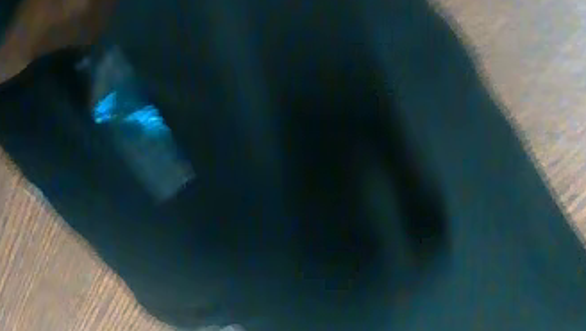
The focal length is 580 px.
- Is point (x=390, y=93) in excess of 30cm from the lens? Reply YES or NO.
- NO
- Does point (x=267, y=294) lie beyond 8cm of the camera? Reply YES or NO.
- YES
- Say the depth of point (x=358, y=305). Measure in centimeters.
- about 15cm
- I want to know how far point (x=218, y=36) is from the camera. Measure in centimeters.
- about 13cm
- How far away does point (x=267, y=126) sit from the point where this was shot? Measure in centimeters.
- about 14cm
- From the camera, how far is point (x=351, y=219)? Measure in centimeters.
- about 14cm
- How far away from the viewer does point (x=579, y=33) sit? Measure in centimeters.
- about 15cm
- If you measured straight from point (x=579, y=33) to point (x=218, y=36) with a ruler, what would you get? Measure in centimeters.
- about 9cm
